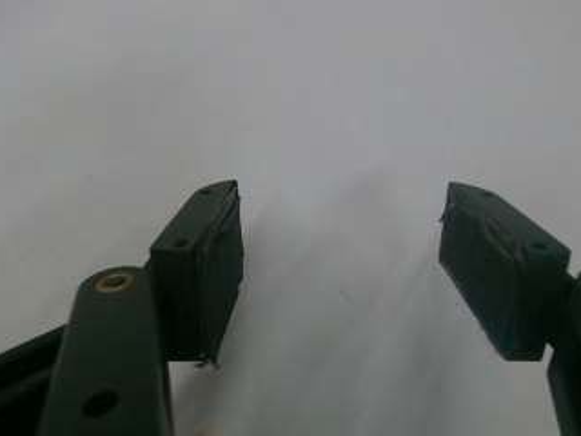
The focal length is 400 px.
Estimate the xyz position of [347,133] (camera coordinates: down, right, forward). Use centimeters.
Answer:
(-3.0, 2.0, 13.8)

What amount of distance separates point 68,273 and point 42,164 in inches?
1.42

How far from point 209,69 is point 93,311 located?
0.336 ft

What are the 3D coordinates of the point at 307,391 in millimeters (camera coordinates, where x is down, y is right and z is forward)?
(50, 5, 112)

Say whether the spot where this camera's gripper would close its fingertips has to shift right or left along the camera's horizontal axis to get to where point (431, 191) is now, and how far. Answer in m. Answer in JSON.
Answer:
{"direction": "right", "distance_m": 0.037}

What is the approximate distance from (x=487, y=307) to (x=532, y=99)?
0.353 feet

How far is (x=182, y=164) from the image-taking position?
0.428ft

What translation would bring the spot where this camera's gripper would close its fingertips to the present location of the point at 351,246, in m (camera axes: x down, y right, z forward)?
(0.014, 0.007, 0.019)

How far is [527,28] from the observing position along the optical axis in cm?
16.0

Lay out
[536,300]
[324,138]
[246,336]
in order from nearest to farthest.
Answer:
[536,300] < [246,336] < [324,138]

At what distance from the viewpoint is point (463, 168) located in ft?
0.452

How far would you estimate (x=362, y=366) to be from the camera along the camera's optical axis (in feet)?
0.378

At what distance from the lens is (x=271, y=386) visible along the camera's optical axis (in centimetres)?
11.2

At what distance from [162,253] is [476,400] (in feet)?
0.334

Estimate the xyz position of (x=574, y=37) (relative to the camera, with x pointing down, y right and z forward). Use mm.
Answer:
(-78, 123, 161)

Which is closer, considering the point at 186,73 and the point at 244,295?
the point at 244,295

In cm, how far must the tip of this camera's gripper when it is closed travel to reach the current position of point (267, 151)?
3.8

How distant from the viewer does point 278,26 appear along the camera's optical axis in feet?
0.491

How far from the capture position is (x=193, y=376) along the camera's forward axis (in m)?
0.111

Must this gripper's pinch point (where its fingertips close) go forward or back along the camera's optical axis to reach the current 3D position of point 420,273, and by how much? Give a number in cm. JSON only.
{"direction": "forward", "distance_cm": 1.8}

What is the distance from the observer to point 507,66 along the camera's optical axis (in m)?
0.153

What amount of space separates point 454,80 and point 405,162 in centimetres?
4.3

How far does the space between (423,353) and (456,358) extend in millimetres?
11

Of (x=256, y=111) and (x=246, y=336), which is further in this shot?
(x=256, y=111)

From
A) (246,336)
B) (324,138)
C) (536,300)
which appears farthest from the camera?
(324,138)

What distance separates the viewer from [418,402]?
113mm
